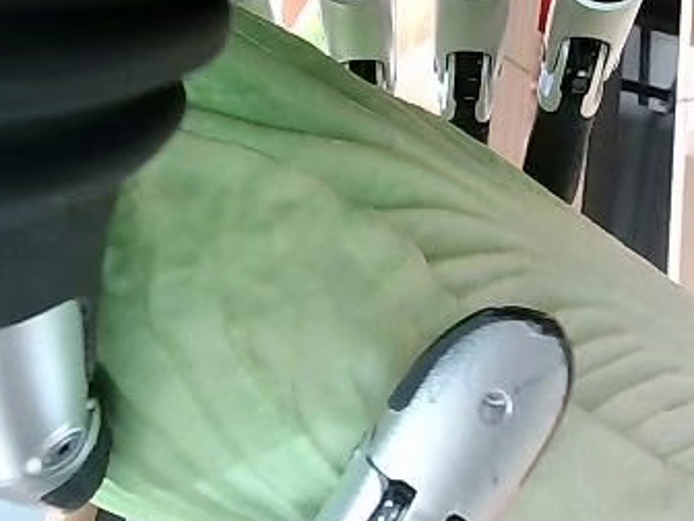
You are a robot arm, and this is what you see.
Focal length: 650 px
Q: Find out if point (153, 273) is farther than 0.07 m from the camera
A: yes
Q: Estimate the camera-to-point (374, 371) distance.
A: The distance from the camera to point (374, 371) is 0.103 m.
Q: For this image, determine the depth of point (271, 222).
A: The range from the camera to point (271, 222) is 0.097 m.
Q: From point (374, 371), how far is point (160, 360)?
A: As the crow flies, point (374, 371) to point (160, 360) is 0.032 m.
